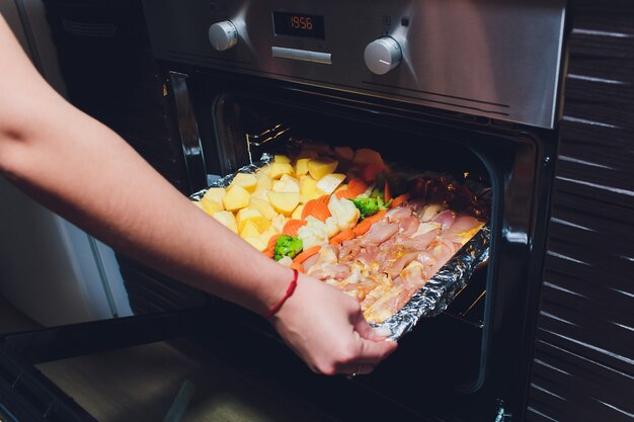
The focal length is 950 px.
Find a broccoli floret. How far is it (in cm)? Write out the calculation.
Pixel: (369, 205)
Edges: (354, 205), (386, 206)
Span in the image = sqrt((386 - 354)^2 + (206 - 205)^2) = 32 px
Actual span: about 4.8 cm
Depth = focal length * actual span / span in the image = 950 * 4.8 / 32 = 142.5 cm
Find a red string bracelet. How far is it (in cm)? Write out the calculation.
Pixel: (283, 298)
Edges: (267, 318), (298, 273)
Span in the image = sqrt((298 - 267)^2 + (318 - 273)^2) = 55 px
Actual span: about 6.2 cm
Depth = focal length * actual span / span in the image = 950 * 6.2 / 55 = 107.1 cm
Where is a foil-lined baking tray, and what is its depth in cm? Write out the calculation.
Pixel: (430, 290)
Edges: (214, 181), (459, 290)
Span in the image = sqrt((459 - 214)^2 + (290 - 181)^2) = 268 px
Actual span: about 34.2 cm
Depth = focal length * actual span / span in the image = 950 * 34.2 / 268 = 121.2 cm
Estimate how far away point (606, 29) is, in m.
1.005
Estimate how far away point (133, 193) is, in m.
0.975
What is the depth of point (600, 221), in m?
1.087
